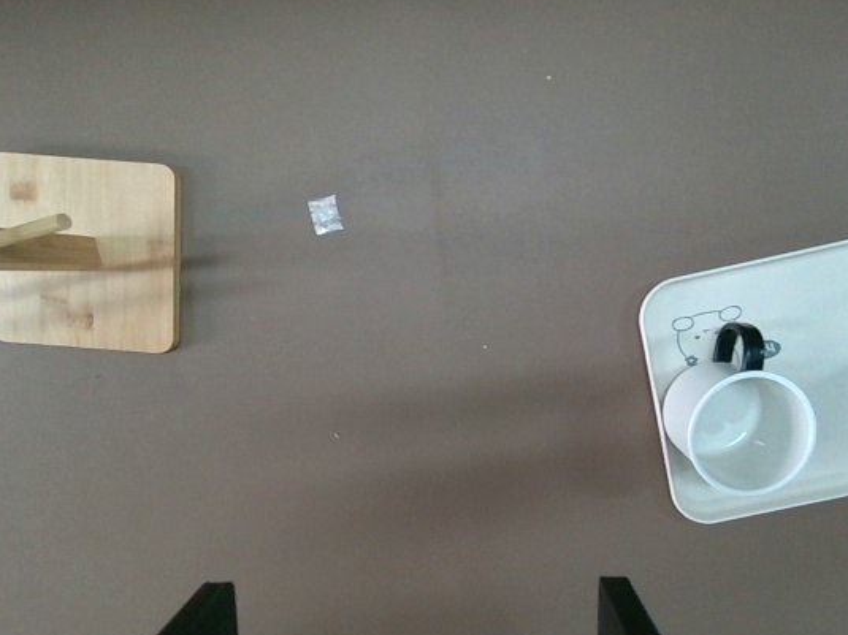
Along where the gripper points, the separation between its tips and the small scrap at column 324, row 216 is 37.3 centimeters.
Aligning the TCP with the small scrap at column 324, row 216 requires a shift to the left.
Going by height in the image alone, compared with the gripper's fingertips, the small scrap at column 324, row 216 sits higher.
